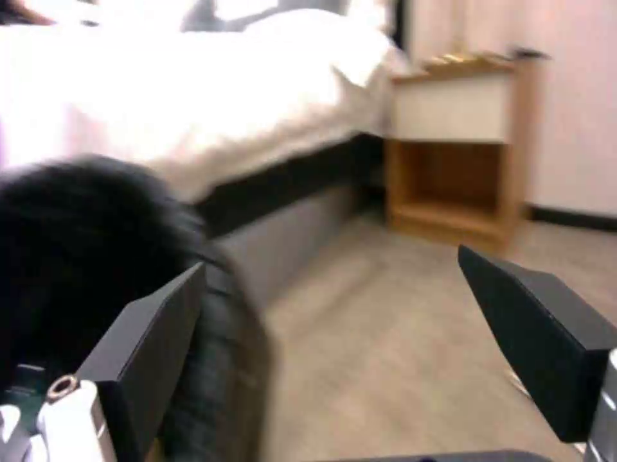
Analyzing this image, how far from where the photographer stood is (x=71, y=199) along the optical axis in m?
0.27

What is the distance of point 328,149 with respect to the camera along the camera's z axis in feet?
3.46

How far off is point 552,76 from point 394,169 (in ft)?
1.82

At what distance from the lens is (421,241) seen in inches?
44.84

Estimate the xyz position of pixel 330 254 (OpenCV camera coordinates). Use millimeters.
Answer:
(78, 72, 1134)

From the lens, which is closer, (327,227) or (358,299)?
(358,299)

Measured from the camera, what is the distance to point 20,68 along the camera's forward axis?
453 millimetres

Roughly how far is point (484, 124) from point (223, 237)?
0.78 metres

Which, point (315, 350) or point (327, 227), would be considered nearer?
point (315, 350)

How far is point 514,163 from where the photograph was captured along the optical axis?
0.95 m

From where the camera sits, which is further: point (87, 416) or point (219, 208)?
point (219, 208)

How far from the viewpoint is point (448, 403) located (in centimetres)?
57.4

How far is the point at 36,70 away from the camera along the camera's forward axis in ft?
1.53

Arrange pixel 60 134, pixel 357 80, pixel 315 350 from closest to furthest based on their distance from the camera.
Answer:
1. pixel 60 134
2. pixel 315 350
3. pixel 357 80

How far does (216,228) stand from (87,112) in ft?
1.08

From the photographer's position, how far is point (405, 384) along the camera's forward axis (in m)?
0.62

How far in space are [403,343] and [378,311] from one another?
120 millimetres

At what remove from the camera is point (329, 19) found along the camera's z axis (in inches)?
37.66

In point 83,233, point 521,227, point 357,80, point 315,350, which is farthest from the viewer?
point 521,227

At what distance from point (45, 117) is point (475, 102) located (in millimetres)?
1002

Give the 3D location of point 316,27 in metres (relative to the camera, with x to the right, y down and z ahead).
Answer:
(0.025, -0.449, 0.950)

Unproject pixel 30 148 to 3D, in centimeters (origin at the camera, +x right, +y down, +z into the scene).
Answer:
(-39.9, -8.5, 45.5)

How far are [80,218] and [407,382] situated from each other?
0.58 meters
